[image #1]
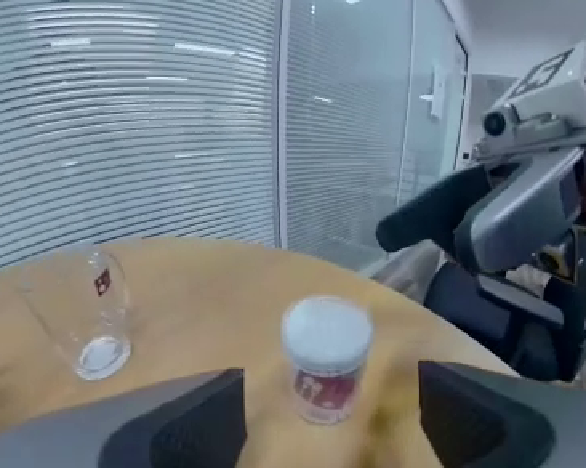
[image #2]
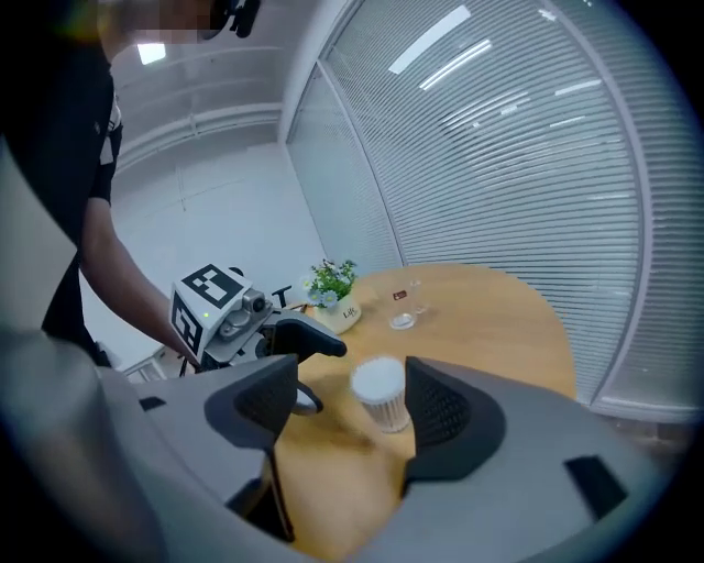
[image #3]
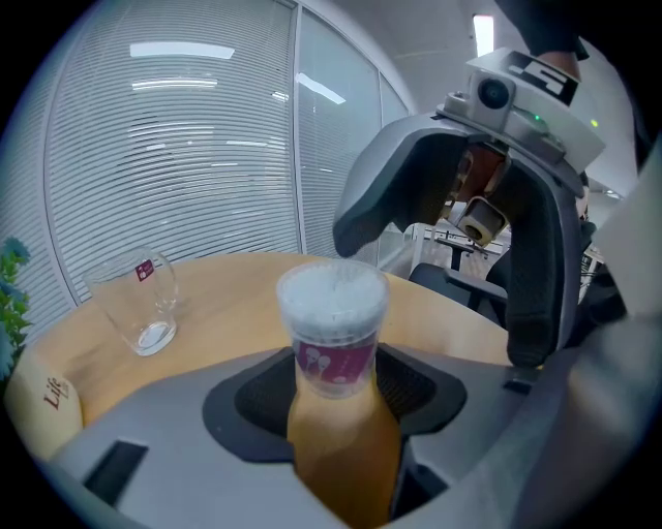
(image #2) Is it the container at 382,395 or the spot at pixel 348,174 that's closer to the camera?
container at 382,395
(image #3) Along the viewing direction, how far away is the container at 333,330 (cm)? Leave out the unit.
5.9
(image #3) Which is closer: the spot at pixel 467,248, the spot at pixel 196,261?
spot at pixel 196,261
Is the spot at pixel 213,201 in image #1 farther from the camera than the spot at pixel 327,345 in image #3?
yep
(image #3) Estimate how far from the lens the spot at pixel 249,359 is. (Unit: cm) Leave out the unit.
6.6
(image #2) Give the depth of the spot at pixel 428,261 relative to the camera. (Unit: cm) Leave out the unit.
82.3
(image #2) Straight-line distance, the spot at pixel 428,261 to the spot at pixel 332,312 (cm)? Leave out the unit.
64.0
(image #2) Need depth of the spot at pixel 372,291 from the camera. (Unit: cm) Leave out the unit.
63.9
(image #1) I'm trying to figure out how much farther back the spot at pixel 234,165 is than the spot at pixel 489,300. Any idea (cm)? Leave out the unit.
34.2
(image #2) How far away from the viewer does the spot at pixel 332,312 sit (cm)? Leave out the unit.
39.4
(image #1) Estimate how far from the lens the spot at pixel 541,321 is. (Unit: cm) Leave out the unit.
35.6
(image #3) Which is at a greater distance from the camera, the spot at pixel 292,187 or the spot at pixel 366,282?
spot at pixel 292,187
